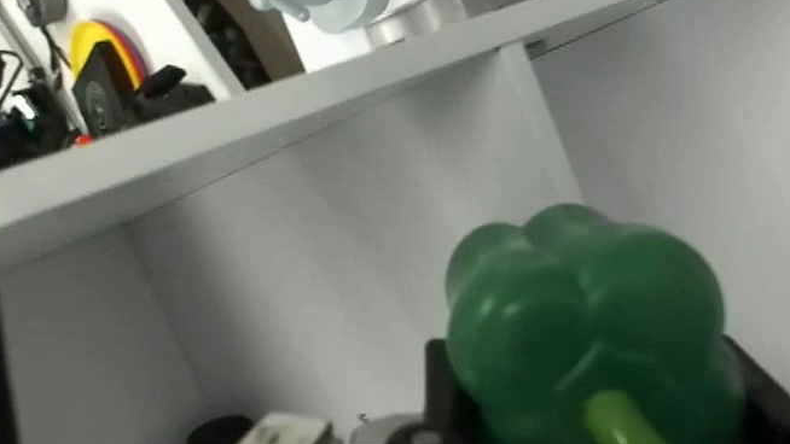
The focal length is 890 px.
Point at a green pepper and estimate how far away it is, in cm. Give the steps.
Position in the image: (592, 358)
Edge pixels: (451, 363), (733, 357)
Size in pixels = √((733 − 451)² + (363 − 357)²) = 282 px
Real size ≈ 4.5 cm
Depth = focal length × real size / size in pixels = 890 × 4.5 / 282 = 14.2 cm
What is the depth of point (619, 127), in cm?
52.0
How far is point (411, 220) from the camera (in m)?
0.290
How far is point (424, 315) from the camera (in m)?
0.308
